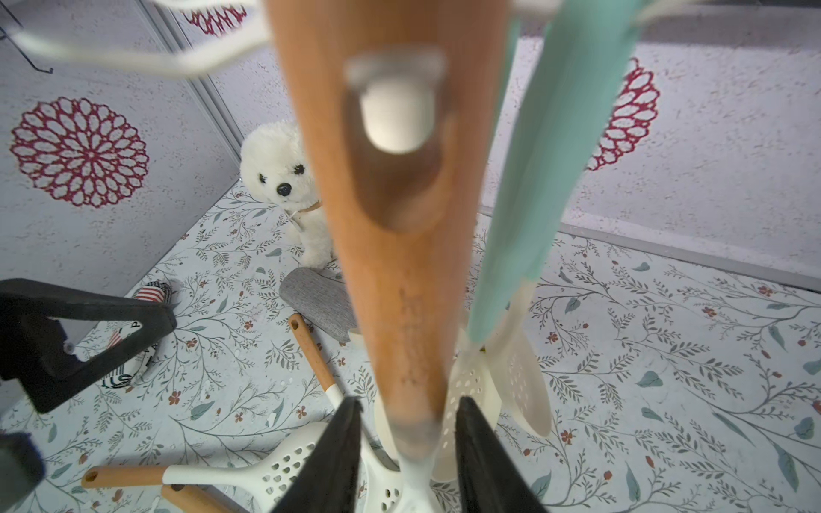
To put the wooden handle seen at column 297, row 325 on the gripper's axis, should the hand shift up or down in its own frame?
Down.
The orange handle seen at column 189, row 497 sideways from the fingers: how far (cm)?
Left 25.6 cm.
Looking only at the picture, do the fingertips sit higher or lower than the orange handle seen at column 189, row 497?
Higher.
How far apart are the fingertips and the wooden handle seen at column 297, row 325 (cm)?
Around 39.7 cm.
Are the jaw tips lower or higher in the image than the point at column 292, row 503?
Higher.
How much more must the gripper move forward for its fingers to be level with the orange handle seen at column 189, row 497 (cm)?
Around 11.5 cm.
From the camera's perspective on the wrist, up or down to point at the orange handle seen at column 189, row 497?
Down.
